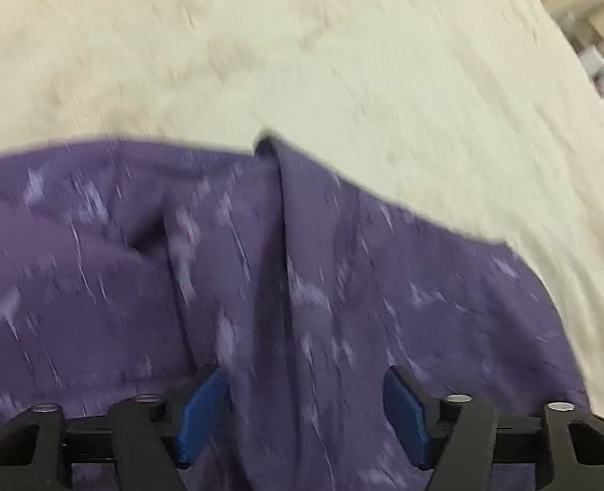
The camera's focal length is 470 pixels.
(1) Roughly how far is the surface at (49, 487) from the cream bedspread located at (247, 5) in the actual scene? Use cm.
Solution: 35.8 cm.
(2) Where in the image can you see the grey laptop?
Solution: Can't see any grey laptop.
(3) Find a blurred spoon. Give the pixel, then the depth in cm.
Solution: No blurred spoon in view.
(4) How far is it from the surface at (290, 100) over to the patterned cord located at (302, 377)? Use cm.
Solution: Not in this picture.
